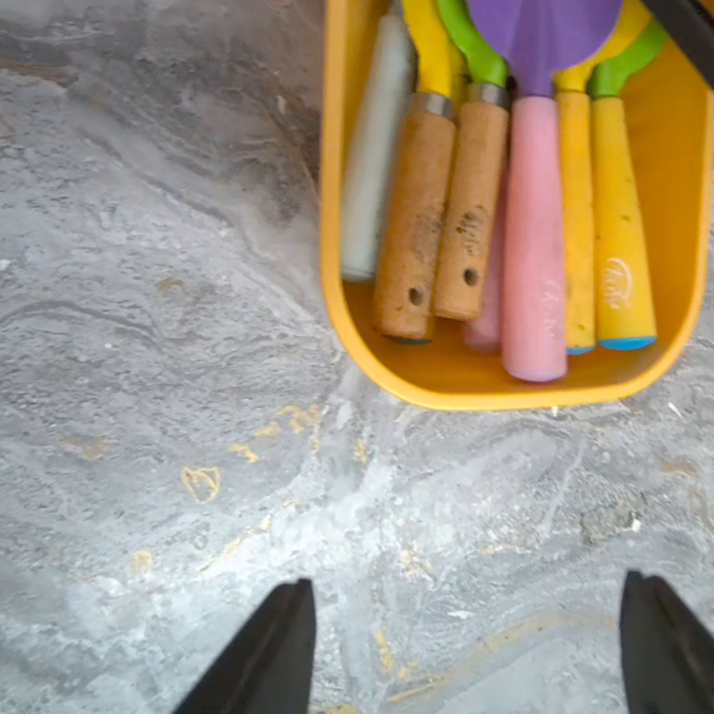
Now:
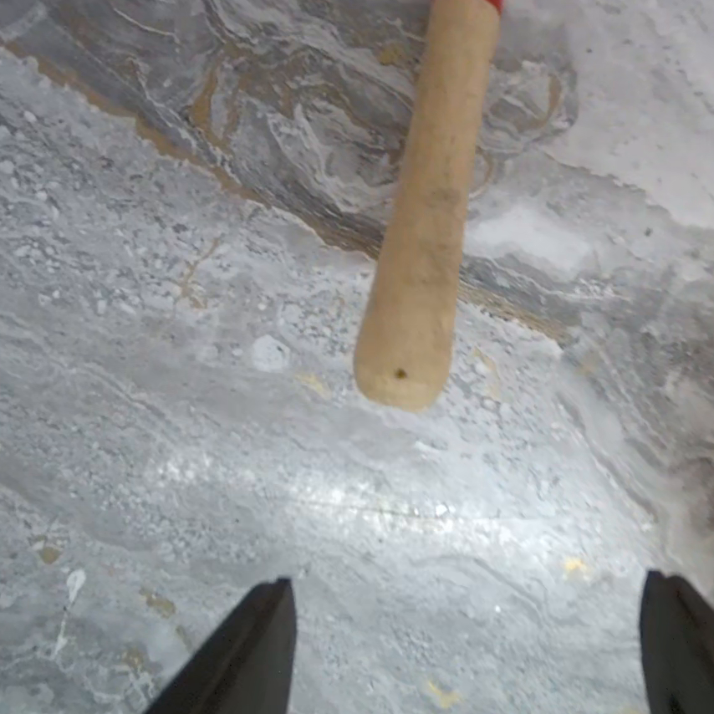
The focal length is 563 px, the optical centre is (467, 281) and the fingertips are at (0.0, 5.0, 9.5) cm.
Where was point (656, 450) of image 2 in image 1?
[200, 161]
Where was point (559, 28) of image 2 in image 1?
out of view
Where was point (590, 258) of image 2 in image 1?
[56, 3]
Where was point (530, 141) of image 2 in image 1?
out of view
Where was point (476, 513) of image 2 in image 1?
[44, 258]
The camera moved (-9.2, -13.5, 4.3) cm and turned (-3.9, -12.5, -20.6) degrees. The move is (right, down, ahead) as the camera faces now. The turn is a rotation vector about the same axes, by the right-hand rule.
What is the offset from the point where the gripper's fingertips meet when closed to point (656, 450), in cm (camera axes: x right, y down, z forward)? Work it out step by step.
In image 1: (200, 161)
Lens distortion: small
With the camera's turn undone = (200, 161) rotated by (3.9, 12.5, 20.6) degrees = (394, 68)
Shift in y = 68 - 450 = -382 px
Pixels from centre = 68 - 281 = -213 px
Depth = (focal length · move down - pixels from centre · move ahead) / shift = (563 · (-13.5) - (-213) · 4.3) / (-382) = (-7600.5 - (-915.9)) / (-382) = -6684.6 / (-382) = 17.5 cm
Right of the camera ≈ 5.9 cm
Down from the camera ≈ 4.9 cm
From the fingertips = (right, down, depth) - fingertips = (5.9, 4.9, 17.5) - (0.0, 5.0, 9.5) = (5.9, -0.1, 8.0) cm
Between the fingers? no
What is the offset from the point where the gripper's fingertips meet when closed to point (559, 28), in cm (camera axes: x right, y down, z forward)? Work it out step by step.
In image 1: out of view, so can't triangulate
Estimated depth ≈ 15.1 cm
Right of the camera ≈ 2.5 cm
Down from the camera ≈ -6.4 cm
From the fingertips = (right, down, depth) - fingertips = (2.5, -6.4, 15.1) - (0.0, 5.0, 9.5) = (2.5, -11.4, 5.6) cm
Between the fingers? no
